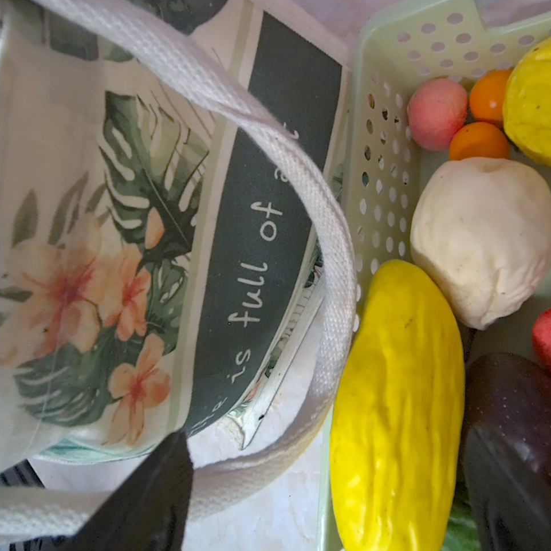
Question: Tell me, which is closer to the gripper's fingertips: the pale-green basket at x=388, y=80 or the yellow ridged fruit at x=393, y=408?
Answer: the yellow ridged fruit

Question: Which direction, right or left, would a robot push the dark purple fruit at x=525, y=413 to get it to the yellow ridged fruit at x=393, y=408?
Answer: left

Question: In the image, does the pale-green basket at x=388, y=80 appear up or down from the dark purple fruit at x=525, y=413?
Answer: up

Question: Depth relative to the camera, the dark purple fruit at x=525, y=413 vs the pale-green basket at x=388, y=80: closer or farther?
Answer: closer

